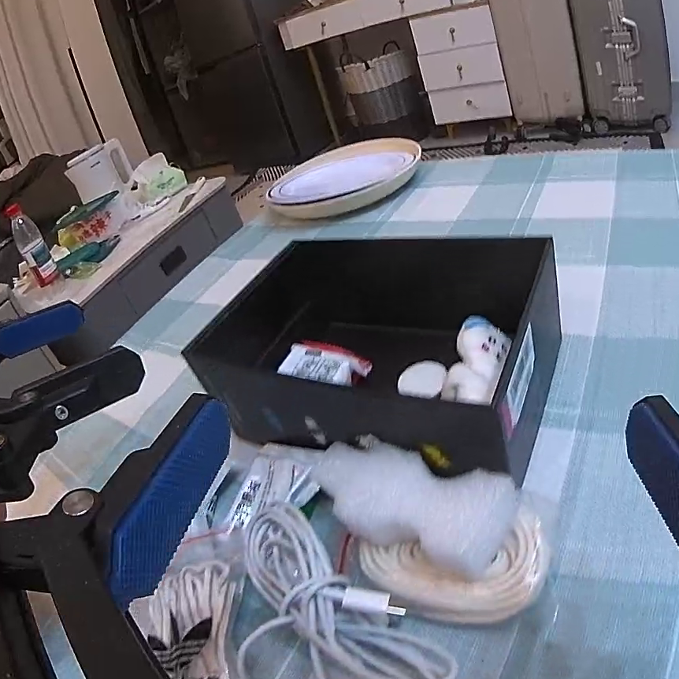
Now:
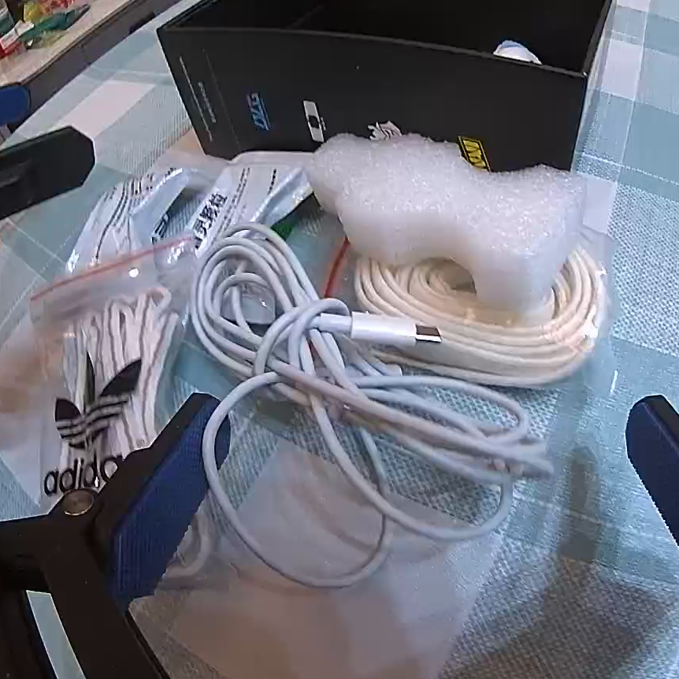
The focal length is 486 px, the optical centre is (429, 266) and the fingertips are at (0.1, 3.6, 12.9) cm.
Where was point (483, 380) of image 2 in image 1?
[456, 620]
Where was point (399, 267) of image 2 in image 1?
[389, 545]
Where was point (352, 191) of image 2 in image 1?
[344, 499]
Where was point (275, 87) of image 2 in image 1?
[280, 406]
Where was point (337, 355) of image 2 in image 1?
[331, 616]
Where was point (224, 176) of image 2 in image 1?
[256, 465]
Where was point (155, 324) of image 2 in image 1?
[219, 591]
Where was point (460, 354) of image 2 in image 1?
[435, 606]
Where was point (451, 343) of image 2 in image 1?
[427, 599]
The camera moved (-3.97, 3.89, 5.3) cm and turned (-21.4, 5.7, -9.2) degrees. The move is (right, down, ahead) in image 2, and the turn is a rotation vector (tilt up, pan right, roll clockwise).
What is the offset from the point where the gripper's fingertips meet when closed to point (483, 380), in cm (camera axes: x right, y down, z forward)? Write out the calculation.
Match in image 1: (456, 620)
Lens distortion: significant, but it mostly cancels in the depth
Without the rotation = (456, 620) rotated by (21.4, -5.7, 9.2) degrees = (372, 391)
Parallax in x = 372 - 483 = -111 px
Pixels from centre = 372 - 429 = -57 px
Depth = (focal length * move right - pixels from centre * move ahead) / parallax = (486 * (-3.97) - (-57) * 5.3) / (-111) = (-1929.42 - (-302.1)) / (-111) = -1627.32 / (-111) = 14.7 cm
Right of the camera = (x - centre x) * depth / focal length = (483 - 429) * 14.7 / 486 = 1.6 cm
Down from the camera = (y - centre y) * depth / focal length = (380 - 266) * 14.7 / 486 = 3.4 cm
Offset = (right, down, depth) - fingertips = (1.6, 3.4, 14.7) - (0.1, 3.6, 12.9) = (1.5, -0.2, 1.8) cm
Between the fingers? no
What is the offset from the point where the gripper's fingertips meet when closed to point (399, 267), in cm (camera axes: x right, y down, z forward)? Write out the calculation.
Match in image 1: (389, 545)
Lens distortion: too large to triangulate
Estimated depth ~ 15.1 cm
Right of the camera = (x - centre x) * depth / focal length = (399 - 429) * 15.1 / 486 = -0.9 cm
Down from the camera = (y - centre y) * depth / focal length = (267 - 266) * 15.1 / 486 = 0.0 cm
Offset = (right, down, depth) - fingertips = (-0.9, 0.0, 15.1) - (0.1, 3.6, 12.9) = (-1.0, -3.6, 2.2) cm
Between the fingers? no
